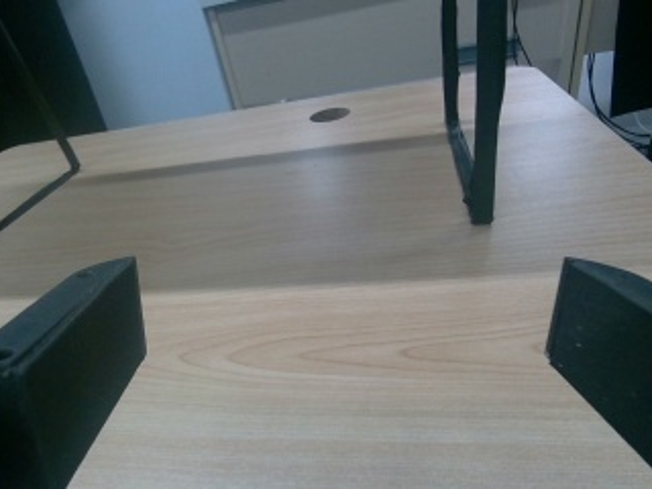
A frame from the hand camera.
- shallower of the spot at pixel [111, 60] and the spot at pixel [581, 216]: the spot at pixel [581, 216]
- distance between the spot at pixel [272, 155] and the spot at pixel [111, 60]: 1.58 metres
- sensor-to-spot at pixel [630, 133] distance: 1.56 metres
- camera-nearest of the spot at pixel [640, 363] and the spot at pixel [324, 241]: the spot at pixel [640, 363]
